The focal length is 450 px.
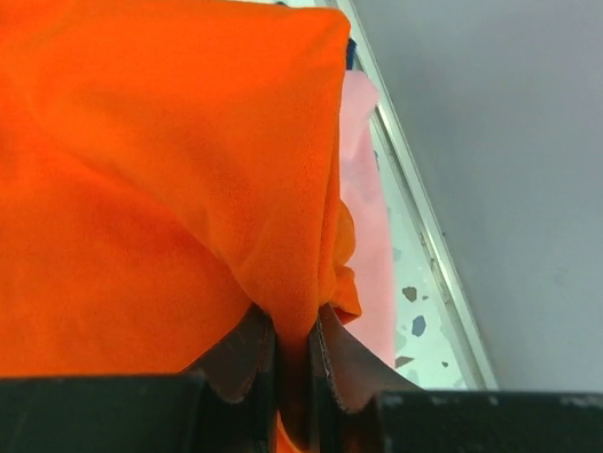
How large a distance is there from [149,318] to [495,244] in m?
0.273

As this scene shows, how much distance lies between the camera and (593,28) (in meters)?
0.215

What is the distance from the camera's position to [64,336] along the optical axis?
0.474 feet

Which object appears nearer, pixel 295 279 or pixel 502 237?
pixel 295 279

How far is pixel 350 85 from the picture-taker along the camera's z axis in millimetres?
241

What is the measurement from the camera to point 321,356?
0.088 meters

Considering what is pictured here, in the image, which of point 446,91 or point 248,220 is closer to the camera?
point 248,220

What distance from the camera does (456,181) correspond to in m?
0.345

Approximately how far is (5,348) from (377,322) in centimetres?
15.7

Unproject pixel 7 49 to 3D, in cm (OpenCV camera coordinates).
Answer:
(-9.7, -5.8, 14.9)

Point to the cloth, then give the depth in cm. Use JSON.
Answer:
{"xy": [127, 158], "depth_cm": 13.3}

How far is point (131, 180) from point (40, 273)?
43 millimetres

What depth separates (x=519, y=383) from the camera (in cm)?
3.3

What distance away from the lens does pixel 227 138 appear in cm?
12.9

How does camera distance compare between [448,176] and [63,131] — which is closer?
[63,131]

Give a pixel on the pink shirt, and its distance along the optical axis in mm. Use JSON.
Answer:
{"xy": [370, 239], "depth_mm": 227}

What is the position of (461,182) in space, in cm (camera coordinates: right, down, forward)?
(12.0, -3.3, 34.1)

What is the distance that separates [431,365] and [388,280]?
15.9 cm

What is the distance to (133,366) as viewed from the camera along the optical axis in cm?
14.5
